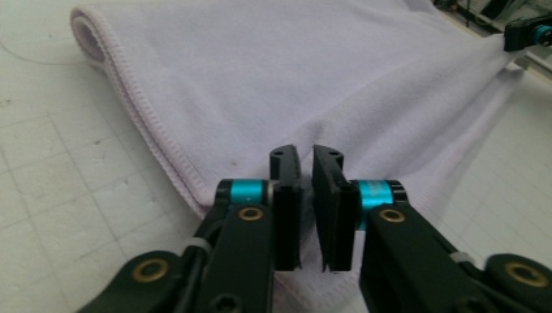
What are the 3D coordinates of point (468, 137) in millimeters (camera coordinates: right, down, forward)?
(148, -15, 217)

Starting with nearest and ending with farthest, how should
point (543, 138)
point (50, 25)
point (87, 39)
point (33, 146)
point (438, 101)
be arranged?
1. point (33, 146)
2. point (87, 39)
3. point (50, 25)
4. point (438, 101)
5. point (543, 138)

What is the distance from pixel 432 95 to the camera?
0.206m

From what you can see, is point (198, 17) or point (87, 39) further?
point (198, 17)

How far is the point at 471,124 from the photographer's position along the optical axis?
0.229 metres

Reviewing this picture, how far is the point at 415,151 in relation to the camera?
0.593ft

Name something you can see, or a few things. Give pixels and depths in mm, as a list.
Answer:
- towel (293,78): 192 mm

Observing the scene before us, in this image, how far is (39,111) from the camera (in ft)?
0.427

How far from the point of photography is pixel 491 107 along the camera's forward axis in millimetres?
258

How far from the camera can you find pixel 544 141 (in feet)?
0.829

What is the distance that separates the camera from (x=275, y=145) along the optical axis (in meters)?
0.149

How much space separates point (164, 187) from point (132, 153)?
1.04 inches

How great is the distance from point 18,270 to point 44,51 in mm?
120

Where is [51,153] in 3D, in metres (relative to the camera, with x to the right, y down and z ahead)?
(-0.096, -0.001, 0.120)

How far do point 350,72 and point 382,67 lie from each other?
40 mm

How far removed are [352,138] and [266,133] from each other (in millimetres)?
48

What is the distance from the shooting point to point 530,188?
0.201 m

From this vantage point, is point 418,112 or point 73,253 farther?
point 418,112
